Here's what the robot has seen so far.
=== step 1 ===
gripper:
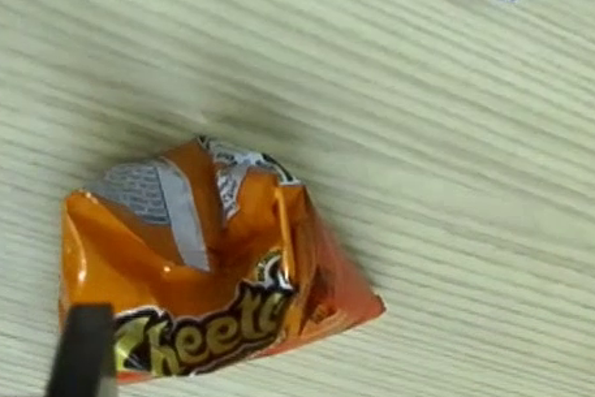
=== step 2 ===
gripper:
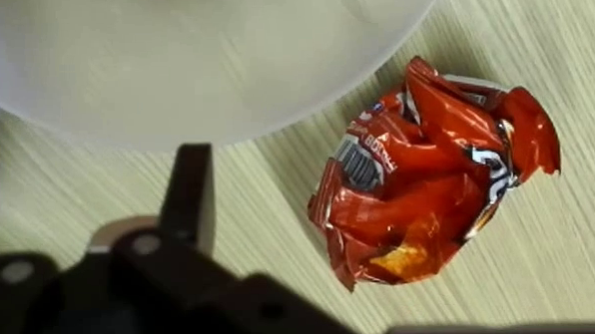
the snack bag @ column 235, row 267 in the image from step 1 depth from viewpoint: 25.9 cm
